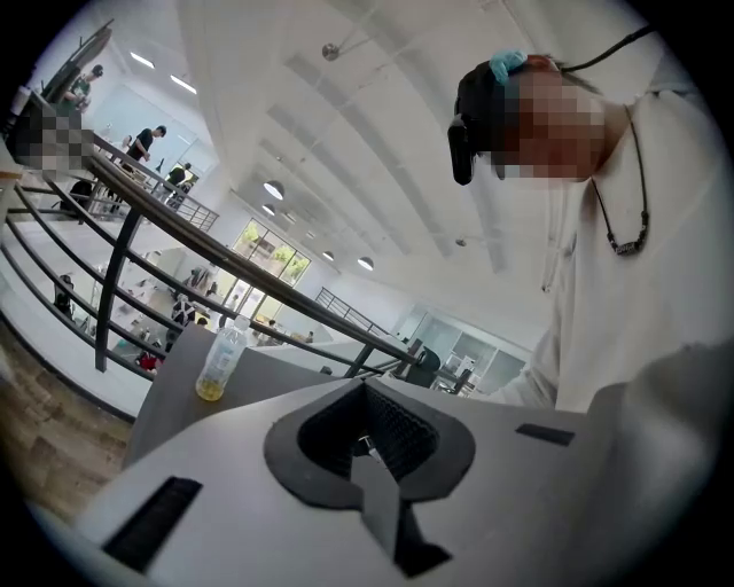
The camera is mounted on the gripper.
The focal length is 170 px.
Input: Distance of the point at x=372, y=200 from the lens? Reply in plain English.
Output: Along the camera's viewing axis, the point at x=372, y=200 is 424.4 cm out.
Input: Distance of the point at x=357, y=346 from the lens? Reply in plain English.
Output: Along the camera's viewing axis, the point at x=357, y=346 is 290.8 cm out.
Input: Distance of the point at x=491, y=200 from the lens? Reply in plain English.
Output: Along the camera's viewing axis, the point at x=491, y=200 is 216.6 cm out.
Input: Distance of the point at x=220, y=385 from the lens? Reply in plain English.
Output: Along the camera's viewing axis, the point at x=220, y=385 is 28.8 cm out.
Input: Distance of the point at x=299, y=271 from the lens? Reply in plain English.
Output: Along the camera's viewing axis, the point at x=299, y=271 is 765.4 cm out.
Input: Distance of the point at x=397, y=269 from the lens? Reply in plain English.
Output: Along the camera's viewing axis, the point at x=397, y=269 is 579.3 cm out.
